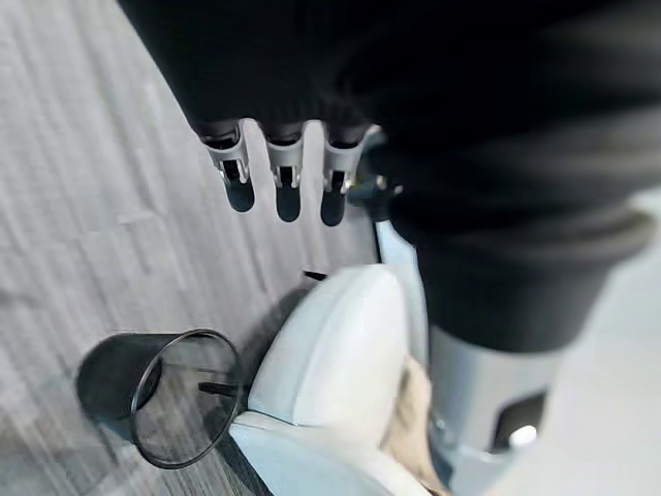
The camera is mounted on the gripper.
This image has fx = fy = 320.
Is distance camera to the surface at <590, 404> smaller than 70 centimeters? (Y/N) N
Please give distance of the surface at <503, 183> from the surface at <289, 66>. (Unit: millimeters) 49 millimeters
